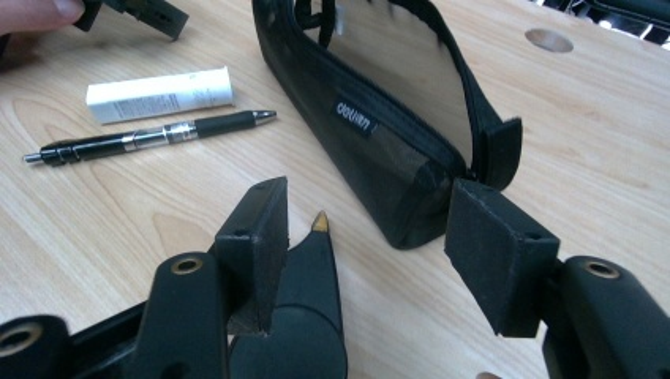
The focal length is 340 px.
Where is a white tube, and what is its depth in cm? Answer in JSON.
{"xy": [161, 95], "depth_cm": 22.3}
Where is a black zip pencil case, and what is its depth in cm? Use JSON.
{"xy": [395, 133], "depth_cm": 15.0}
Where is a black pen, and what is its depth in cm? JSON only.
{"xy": [149, 138], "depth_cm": 21.3}
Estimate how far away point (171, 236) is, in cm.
18.2
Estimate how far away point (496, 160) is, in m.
0.134
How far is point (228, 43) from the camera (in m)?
0.300
